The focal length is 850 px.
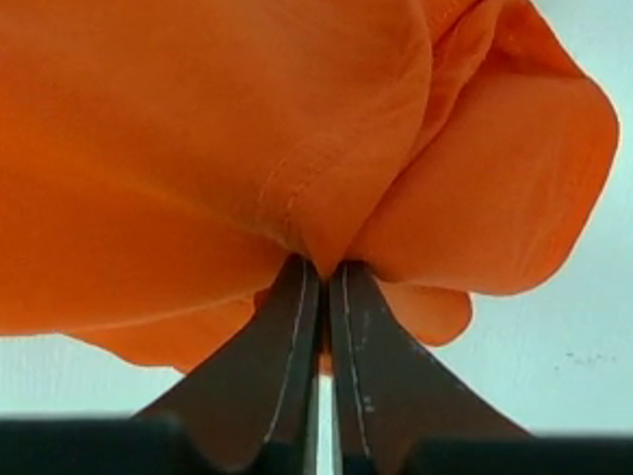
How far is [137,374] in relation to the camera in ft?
1.199

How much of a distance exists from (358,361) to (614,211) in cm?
27.1

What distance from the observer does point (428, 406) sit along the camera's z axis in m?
0.082

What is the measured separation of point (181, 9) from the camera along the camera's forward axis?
23.5 cm

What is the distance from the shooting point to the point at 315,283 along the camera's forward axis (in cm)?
12.7

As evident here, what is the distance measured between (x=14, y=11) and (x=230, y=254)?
11.2cm

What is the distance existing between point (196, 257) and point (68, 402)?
19.7 centimetres

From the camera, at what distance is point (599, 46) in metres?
0.320

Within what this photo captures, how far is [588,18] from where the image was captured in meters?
0.317

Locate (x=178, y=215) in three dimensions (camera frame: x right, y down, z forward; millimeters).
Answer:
(-32, -5, 201)

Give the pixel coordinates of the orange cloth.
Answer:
(27, 116)

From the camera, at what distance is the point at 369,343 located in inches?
3.92

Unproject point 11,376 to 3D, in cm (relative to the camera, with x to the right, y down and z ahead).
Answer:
(-12.9, 5.8, 36.7)

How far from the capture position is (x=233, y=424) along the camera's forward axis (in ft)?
0.252
